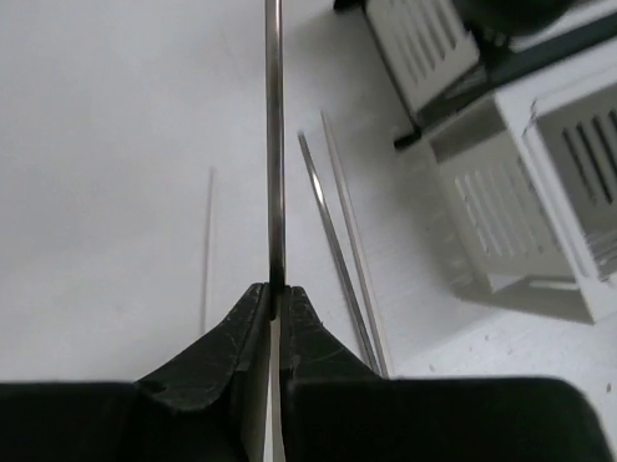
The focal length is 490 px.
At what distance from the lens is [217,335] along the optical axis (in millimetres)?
100

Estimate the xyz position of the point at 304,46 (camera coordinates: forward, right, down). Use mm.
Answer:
(328, -3, -123)

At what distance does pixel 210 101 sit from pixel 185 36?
0.149ft

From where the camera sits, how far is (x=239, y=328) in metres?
0.104

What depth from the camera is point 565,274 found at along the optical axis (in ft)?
0.738

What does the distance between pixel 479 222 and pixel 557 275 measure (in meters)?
0.061

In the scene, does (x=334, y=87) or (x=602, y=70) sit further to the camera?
(x=334, y=87)

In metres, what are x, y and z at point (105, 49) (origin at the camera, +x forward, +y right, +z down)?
(0.310, -0.131, -0.117)

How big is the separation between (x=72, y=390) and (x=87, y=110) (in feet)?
1.029

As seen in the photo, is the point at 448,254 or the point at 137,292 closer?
the point at 137,292

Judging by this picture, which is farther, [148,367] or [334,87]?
[334,87]

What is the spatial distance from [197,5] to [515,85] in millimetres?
213

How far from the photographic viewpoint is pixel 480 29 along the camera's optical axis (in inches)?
8.00

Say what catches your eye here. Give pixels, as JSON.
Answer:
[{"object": "thin silver chopstick", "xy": [276, 99]}]

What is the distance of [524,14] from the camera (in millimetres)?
174

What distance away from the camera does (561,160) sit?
0.312 meters

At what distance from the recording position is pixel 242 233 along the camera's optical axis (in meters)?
0.317

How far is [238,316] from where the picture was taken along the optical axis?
112 mm
